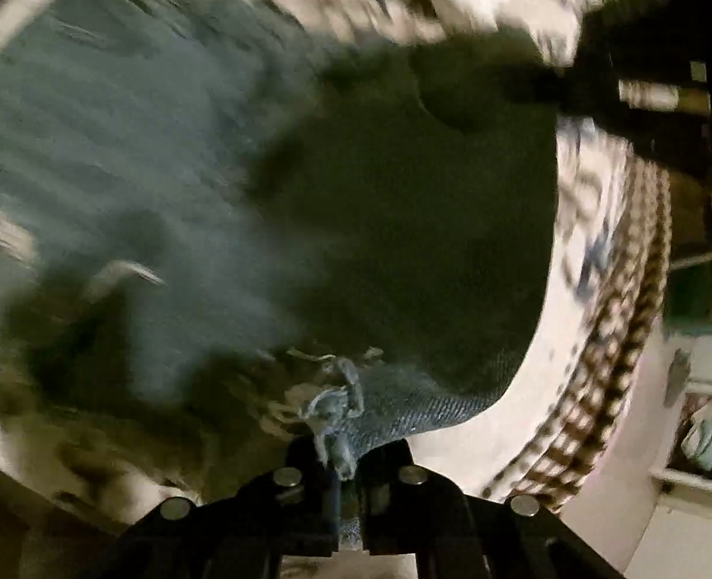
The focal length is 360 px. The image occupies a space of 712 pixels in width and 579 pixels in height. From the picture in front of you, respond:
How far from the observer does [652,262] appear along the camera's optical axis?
379 mm

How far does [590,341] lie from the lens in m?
0.354

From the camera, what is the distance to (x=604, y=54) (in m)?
0.153

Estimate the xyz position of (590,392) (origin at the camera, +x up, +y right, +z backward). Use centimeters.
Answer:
(-11.8, 28.2, -35.2)

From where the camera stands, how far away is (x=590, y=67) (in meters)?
0.156

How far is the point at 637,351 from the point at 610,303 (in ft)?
0.268

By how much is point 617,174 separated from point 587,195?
0.104 metres

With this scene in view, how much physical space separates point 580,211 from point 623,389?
23.0 cm

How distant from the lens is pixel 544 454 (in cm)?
33.4

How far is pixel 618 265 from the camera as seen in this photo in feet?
1.204

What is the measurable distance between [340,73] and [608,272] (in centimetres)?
36.9

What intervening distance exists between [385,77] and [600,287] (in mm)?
334

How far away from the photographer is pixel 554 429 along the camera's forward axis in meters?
0.331

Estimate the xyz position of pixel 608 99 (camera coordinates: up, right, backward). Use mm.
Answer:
(113, 147, -149)

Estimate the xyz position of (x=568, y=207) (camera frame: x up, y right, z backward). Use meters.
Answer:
(0.088, 0.221, -0.323)

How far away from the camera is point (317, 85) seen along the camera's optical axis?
0.655 feet

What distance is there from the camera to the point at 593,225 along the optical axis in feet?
1.115
